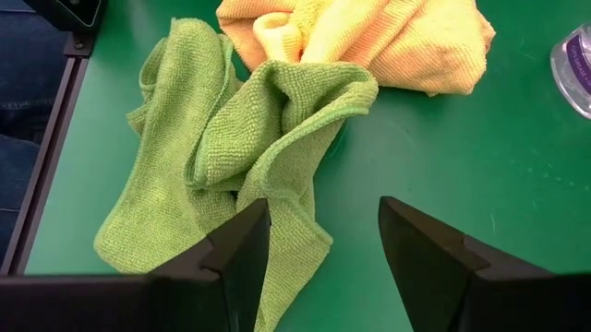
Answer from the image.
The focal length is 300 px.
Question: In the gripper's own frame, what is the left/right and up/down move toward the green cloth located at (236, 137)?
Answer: 4.1 cm left, 1.3 cm up

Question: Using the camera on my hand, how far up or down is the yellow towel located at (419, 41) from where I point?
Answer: 6.3 cm up

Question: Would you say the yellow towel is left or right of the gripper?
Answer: right

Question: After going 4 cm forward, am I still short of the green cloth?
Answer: yes

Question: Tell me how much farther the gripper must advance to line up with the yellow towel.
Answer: 11.5 cm

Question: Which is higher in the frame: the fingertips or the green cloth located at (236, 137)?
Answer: the green cloth located at (236, 137)

